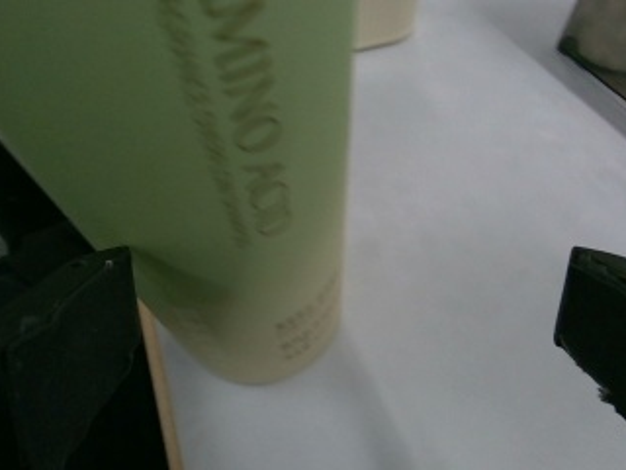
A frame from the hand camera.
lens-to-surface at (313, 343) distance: 170 millimeters
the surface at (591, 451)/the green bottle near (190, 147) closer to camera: the green bottle near (190, 147)
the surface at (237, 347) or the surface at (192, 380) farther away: the surface at (192, 380)
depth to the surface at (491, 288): 204 millimeters
